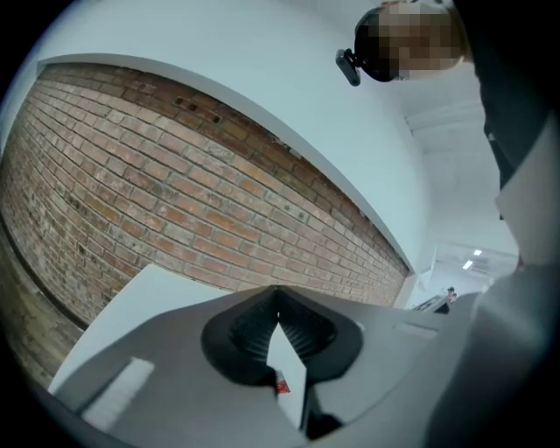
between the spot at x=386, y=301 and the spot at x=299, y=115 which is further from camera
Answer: The spot at x=386, y=301.
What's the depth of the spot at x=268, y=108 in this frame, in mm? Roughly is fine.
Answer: ~333 mm.
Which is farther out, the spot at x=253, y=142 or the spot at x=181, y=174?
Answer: The spot at x=253, y=142.
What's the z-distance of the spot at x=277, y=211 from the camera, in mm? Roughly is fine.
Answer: ~544 mm.
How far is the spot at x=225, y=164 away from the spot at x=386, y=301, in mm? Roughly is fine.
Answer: ~2226 mm.
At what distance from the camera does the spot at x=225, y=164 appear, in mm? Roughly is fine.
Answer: ~436 mm.
